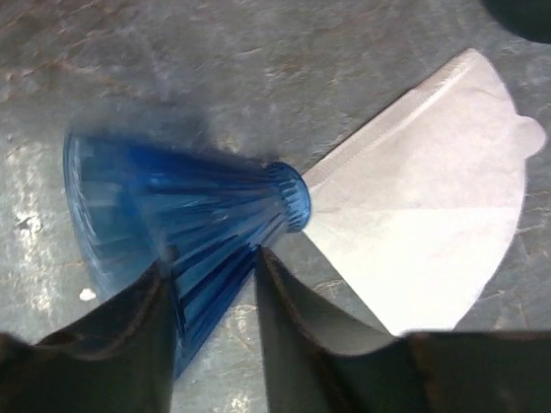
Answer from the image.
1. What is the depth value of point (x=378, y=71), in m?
0.200 m
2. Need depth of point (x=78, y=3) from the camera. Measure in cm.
16.2 cm
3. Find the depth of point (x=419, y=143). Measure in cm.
20.7 cm
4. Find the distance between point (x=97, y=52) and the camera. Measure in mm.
168 mm
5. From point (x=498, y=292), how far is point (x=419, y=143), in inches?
4.0 in
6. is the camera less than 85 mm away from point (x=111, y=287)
no
